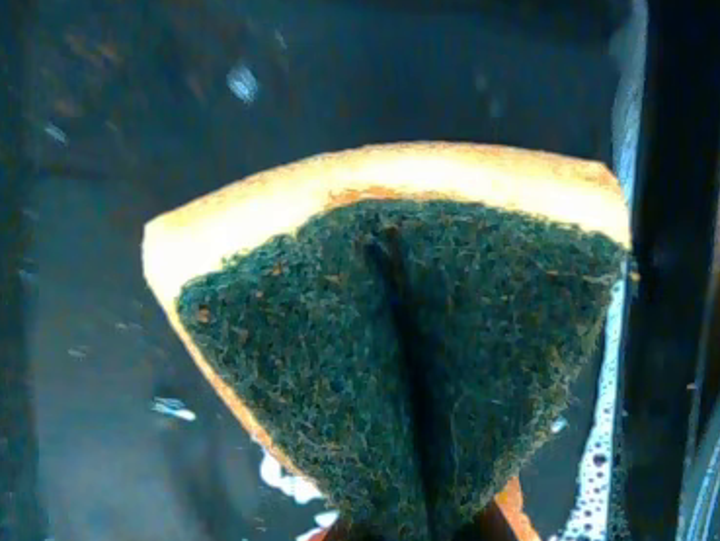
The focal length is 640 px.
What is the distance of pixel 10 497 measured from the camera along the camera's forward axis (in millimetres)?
183

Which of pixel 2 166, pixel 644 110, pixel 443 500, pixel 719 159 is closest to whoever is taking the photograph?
pixel 443 500

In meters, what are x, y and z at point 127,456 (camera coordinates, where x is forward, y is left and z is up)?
(0.177, 0.063, -0.050)

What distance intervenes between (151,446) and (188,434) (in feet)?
0.036

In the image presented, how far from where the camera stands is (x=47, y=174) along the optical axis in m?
0.170

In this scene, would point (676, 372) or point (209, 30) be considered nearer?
point (676, 372)

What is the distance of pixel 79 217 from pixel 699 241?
14.8cm

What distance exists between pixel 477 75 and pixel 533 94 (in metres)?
0.014

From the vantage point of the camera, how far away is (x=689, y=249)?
0.399 ft

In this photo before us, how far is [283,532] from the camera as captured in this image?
0.173 metres

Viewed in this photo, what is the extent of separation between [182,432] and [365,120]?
3.77 inches

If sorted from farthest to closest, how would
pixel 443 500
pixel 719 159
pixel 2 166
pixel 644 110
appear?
pixel 2 166 > pixel 644 110 > pixel 719 159 > pixel 443 500

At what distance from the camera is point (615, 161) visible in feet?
0.485

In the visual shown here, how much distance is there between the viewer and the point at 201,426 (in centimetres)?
17.3

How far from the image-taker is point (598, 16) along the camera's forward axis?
145mm

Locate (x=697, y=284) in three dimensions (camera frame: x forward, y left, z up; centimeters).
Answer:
(11.8, -6.6, -0.3)

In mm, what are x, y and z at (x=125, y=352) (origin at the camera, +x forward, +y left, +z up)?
(173, 61, -22)

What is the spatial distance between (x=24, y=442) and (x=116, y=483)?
27 millimetres

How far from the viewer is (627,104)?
14.6 centimetres

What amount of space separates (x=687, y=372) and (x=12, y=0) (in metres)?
0.180

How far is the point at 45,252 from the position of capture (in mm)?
173

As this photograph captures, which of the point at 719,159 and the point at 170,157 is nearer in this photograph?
the point at 719,159

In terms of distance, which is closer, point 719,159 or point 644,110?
point 719,159
